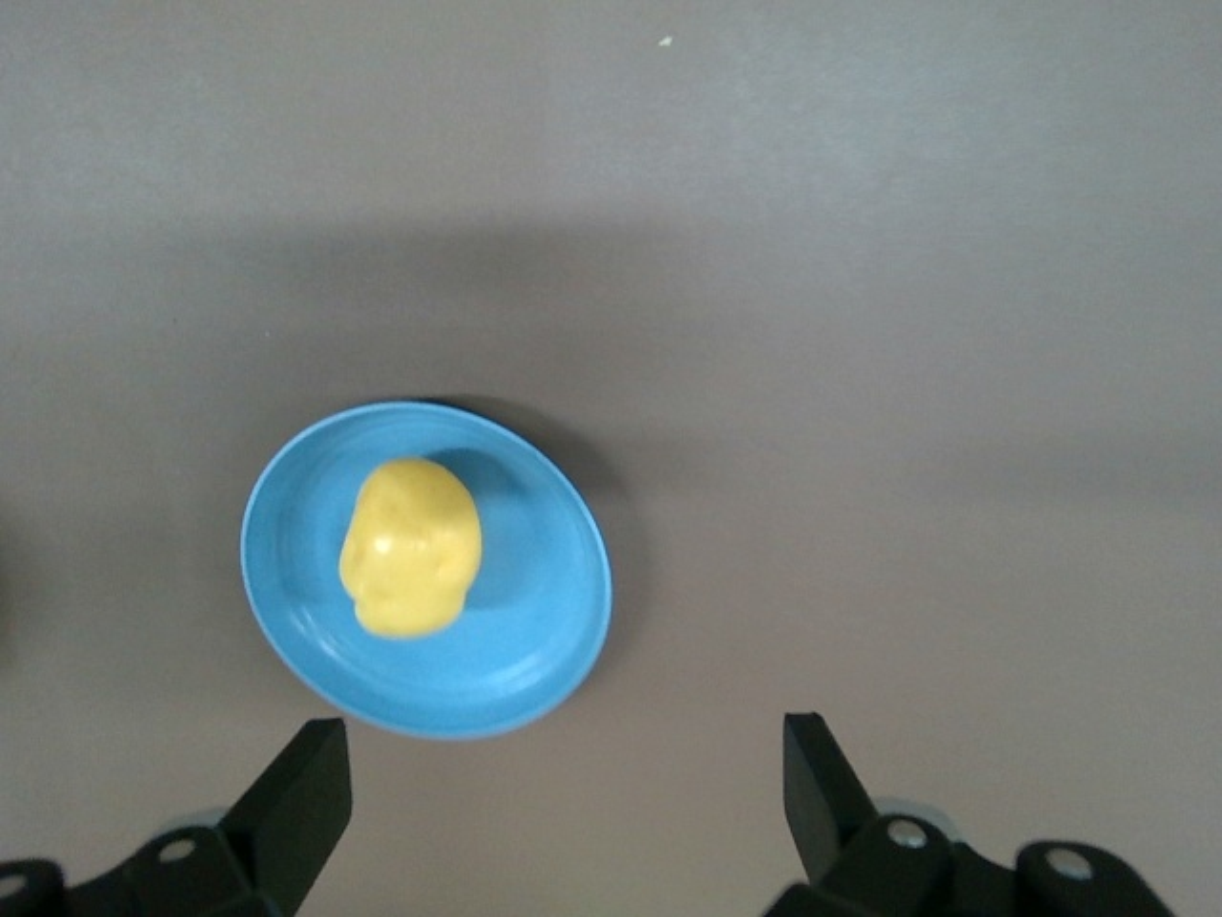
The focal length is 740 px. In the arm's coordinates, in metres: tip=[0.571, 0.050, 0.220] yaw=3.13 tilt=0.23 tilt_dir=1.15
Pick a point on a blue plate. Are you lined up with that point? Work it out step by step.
Blue plate: pixel (527, 635)
Going straight down, the gripper lands at: (631, 434)
Offset right in the picture ≈ -0.058 m
Offset up in the picture ≈ -0.117 m
Picture right, in the arm's axes = (cos(yaw), sin(yaw)) = (cos(3.13), sin(3.13)) = (-1.000, 0.012)
Picture up, in the arm's axes = (-sin(yaw), cos(yaw)) = (-0.012, -1.000)
Move = offset right · picture right + offset up · picture up = -0.058 · (-1.000, 0.012) + (-0.117) · (-0.012, -1.000) = (0.059, 0.116) m
Target = tip + move = (0.571, 0.050) + (0.059, 0.116) = (0.630, 0.166) m
Length of the move = √(0.059² + 0.116²) = 0.130 m
Lined up (within 0.02 m)? 0.130 ≥ 0.02, so no
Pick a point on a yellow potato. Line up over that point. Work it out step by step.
Yellow potato: pixel (413, 545)
Going straight down, the gripper lands at: (631, 434)
Offset right in the picture ≈ -0.103 m
Offset up in the picture ≈ -0.045 m
Picture right, in the arm's axes = (cos(yaw), sin(yaw)) = (cos(3.13), sin(3.13)) = (-1.000, 0.012)
Picture up, in the arm's axes = (-sin(yaw), cos(yaw)) = (-0.012, -1.000)
Move = offset right · picture right + offset up · picture up = -0.103 · (-1.000, 0.012) + (-0.045) · (-0.012, -1.000) = (0.104, 0.044) m
Target = tip + move = (0.571, 0.050) + (0.104, 0.044) = (0.675, 0.094) m
Length of the move = √(0.104² + 0.044²) = 0.113 m
Lined up before the move (within 0.02 m)? 0.113 ≥ 0.02, so no
